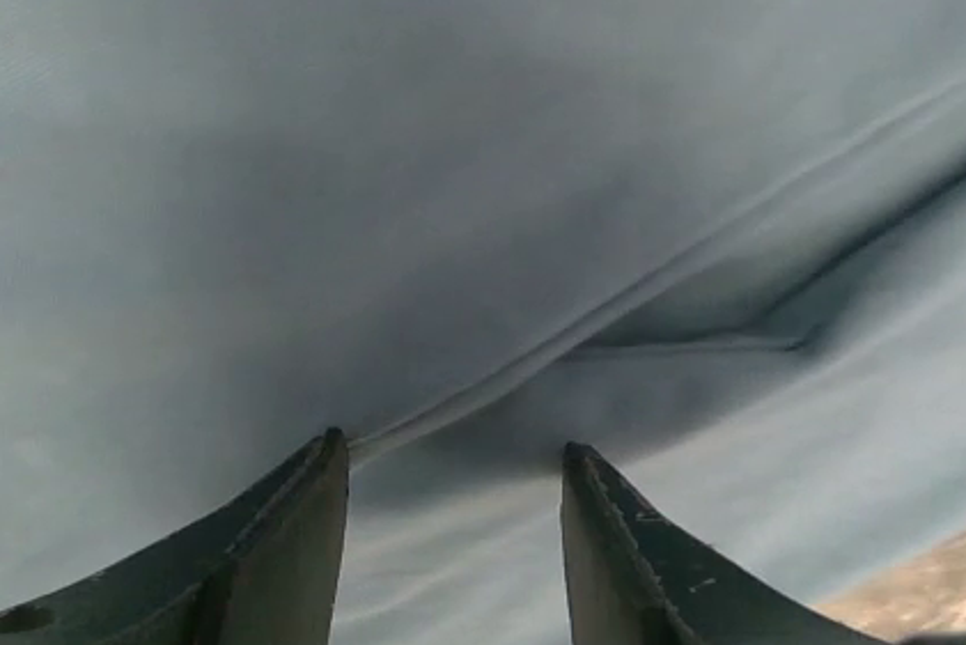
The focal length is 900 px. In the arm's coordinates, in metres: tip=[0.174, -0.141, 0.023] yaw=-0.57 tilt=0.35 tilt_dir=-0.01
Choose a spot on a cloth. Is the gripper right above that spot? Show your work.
Cloth: at (749, 145)
Where the gripper would land: (437, 416)
Gap right in the image ≈ 0.052 m
Gap up in the image ≈ 0.044 m
Image right, in the arm's axes = (cos(yaw), sin(yaw)) = (cos(-0.57), sin(-0.57)) = (0.842, -0.540)
Image up, in the arm's axes = (-sin(yaw), cos(yaw)) = (0.540, 0.842)
Move = gap right × image right + gap up × image up = 0.052 × (0.842, -0.540) + 0.044 × (0.540, 0.842) = (0.068, 0.009) m
New position = tip + move = (0.174, -0.141) + (0.068, 0.009) = (0.242, -0.132) m
Distance to move = √(0.068² + 0.009²) = 0.069 m
Lined up (within 0.02 m)? 0.069 ≥ 0.02, so no
